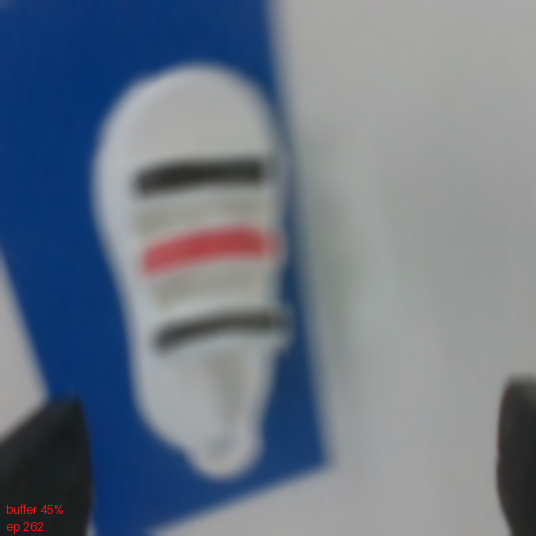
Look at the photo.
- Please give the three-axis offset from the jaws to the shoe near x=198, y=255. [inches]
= 1.1 left / 0.2 up / 3.3 forward
